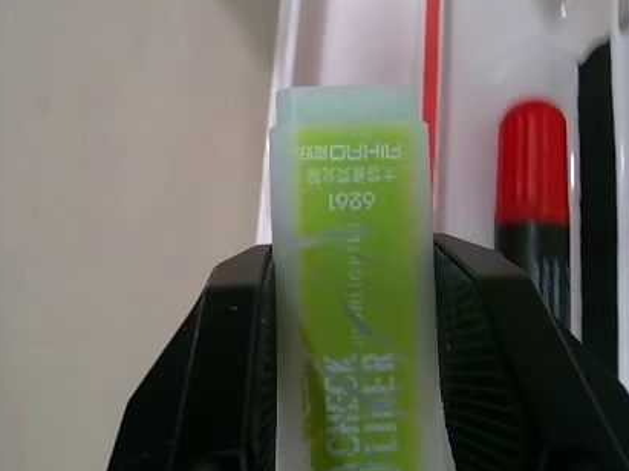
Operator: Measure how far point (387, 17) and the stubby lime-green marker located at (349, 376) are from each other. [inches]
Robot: approx 4.8in
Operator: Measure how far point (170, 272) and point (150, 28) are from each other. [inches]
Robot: approx 2.7in
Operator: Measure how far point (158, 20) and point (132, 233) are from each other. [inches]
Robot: approx 2.3in
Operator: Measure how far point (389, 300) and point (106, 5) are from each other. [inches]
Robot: approx 4.9in
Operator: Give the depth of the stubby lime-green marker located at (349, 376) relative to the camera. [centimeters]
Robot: 8.6cm or so.
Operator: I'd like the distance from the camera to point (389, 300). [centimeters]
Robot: 8.8cm or so.
